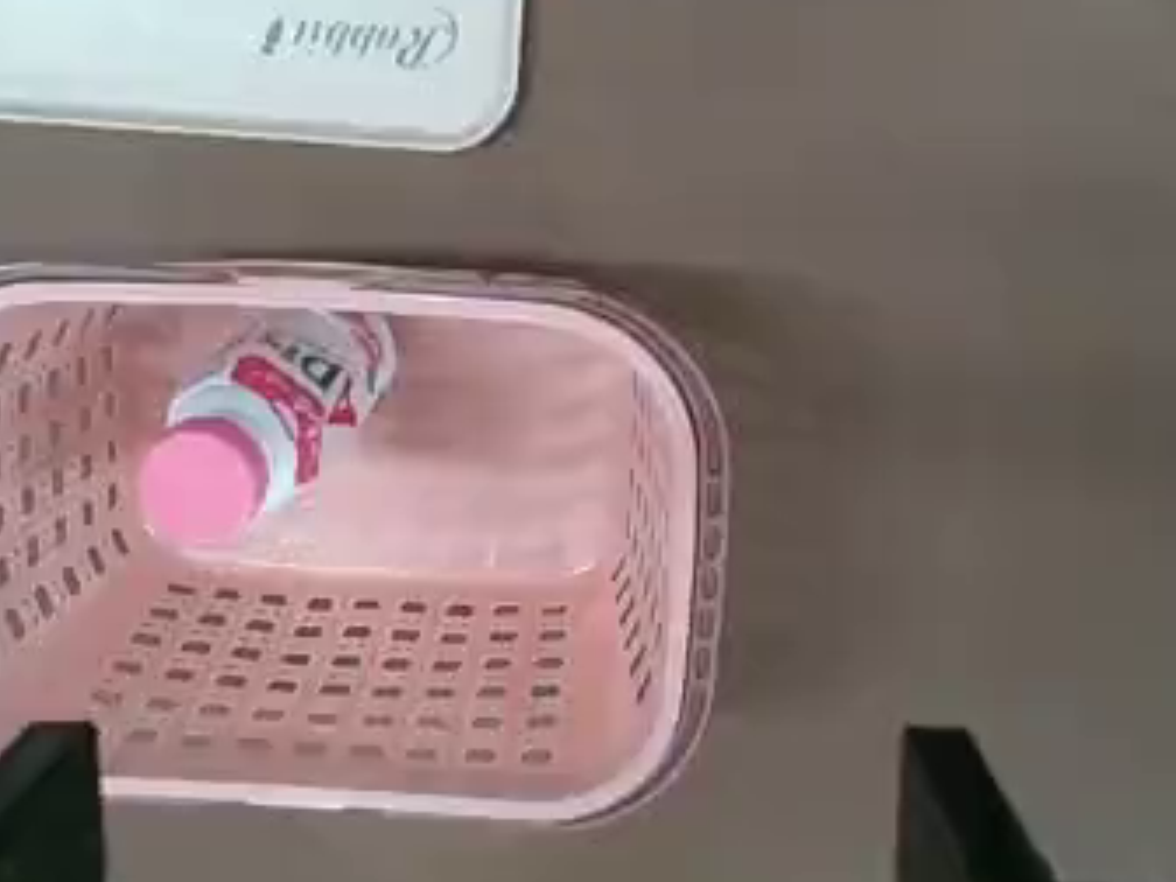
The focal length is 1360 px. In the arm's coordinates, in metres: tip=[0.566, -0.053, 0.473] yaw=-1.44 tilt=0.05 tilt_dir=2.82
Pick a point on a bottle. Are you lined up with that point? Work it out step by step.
Bottle: at (306, 376)
Spot straight below the gripper: (590, 299)
Offset right in the picture ≈ -0.106 m
Offset up in the picture ≈ -0.033 m
Picture right, in the arm's axes = (cos(yaw), sin(yaw)) = (cos(-1.44), sin(-1.44)) = (0.130, -0.991)
Picture up, in the arm's axes = (-sin(yaw), cos(yaw)) = (0.991, 0.130)
Move = offset right · picture right + offset up · picture up = -0.106 · (0.130, -0.991) + (-0.033) · (0.991, 0.130) = (-0.046, 0.101) m
Goal = tip + move = (0.566, -0.053) + (-0.046, 0.101) = (0.520, 0.048) m
Length of the move = √((-0.046)² + 0.101²) = 0.111 m
Lined up (within 0.02 m)? 0.111 ≥ 0.02, so no
